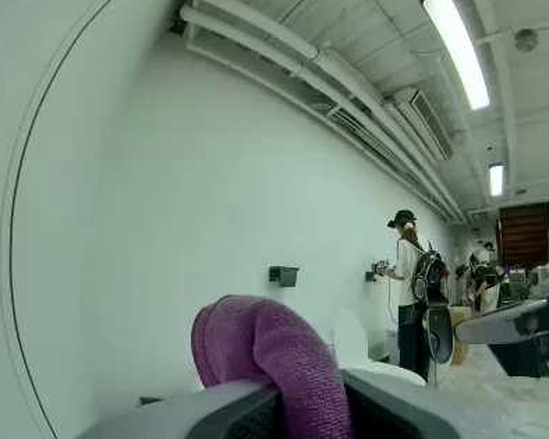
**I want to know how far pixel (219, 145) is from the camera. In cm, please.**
138 centimeters.

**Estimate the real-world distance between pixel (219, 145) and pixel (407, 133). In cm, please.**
198 centimeters.

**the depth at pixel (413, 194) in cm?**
311 centimeters.

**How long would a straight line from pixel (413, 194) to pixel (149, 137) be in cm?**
358 centimeters.

